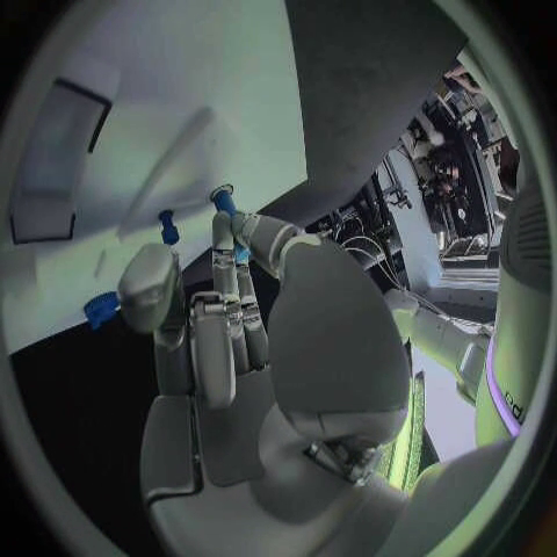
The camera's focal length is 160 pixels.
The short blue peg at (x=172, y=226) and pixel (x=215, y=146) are 58 mm apart.
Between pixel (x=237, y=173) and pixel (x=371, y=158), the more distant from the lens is pixel (x=371, y=158).
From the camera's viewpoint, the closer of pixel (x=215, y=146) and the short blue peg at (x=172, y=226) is pixel (x=215, y=146).
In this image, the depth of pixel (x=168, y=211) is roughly 102 mm.
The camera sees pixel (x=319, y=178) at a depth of 221 mm.
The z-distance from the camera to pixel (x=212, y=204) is 135 mm.
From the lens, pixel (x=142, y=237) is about 104 mm away.
